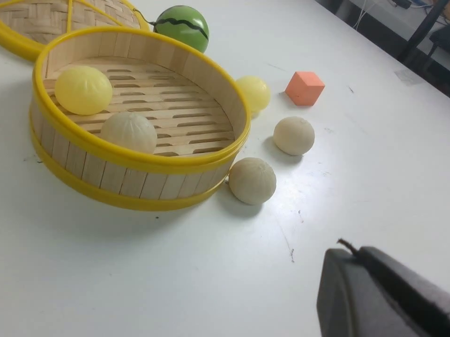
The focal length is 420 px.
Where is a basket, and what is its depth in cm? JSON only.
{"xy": [172, 85], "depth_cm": 50.8}
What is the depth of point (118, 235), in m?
0.370
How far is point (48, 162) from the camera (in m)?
0.394
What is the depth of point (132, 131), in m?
0.379
